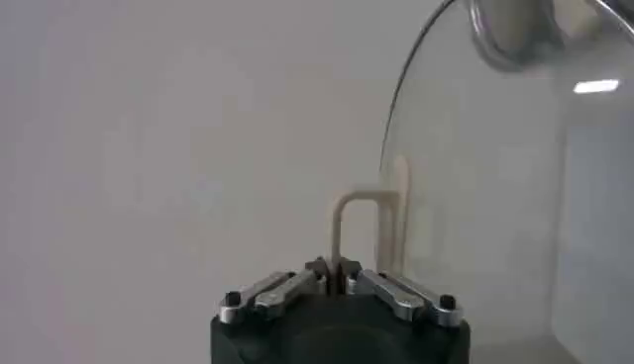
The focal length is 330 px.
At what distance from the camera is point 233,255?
624mm

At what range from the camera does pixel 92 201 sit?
637 mm

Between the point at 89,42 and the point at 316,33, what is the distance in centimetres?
40.6

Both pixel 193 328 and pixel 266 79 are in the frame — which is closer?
pixel 266 79

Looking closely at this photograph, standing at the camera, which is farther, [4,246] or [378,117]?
[4,246]

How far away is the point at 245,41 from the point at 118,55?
237 millimetres

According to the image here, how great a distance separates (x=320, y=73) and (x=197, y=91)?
0.218 m

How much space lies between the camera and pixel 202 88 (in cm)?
56.8

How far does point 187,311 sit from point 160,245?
14.6 centimetres

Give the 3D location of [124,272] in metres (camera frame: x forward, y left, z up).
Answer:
(0.663, 0.395, -0.176)

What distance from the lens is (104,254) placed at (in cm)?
65.7

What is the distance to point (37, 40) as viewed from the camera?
57.7cm

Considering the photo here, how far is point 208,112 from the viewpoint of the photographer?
0.576 m

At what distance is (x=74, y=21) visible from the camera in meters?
0.562

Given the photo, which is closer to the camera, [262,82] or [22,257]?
[262,82]

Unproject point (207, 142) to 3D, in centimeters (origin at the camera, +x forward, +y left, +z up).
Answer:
(58.7, 19.8, 7.8)

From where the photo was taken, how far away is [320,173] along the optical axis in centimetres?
56.9

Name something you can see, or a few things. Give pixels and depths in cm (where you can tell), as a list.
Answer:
- lid (494,199)
- handle (368,220): 57.3 cm
